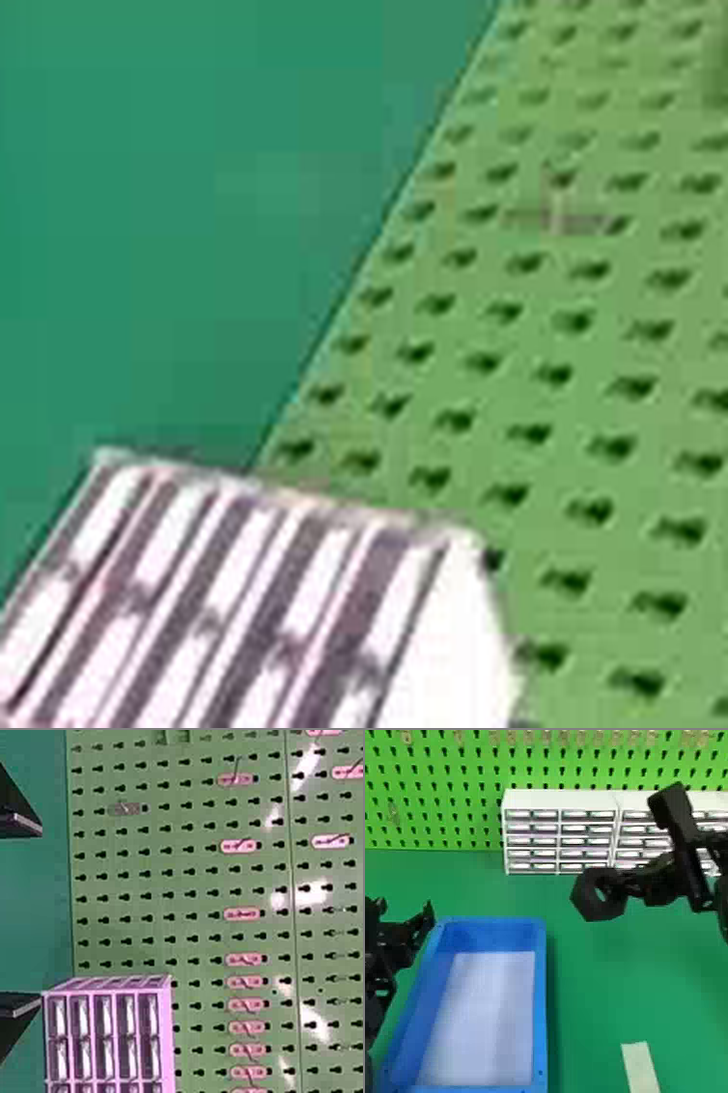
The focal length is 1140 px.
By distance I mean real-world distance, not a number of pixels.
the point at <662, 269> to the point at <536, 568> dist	25.4 centimeters
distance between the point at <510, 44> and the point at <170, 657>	72.6 centimeters
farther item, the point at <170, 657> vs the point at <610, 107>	the point at <610, 107>
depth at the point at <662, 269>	85.6 centimeters
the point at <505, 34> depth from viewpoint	110.1 centimeters
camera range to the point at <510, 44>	108.4 centimeters
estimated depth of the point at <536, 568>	71.8 centimeters
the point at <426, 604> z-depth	53.5 centimeters
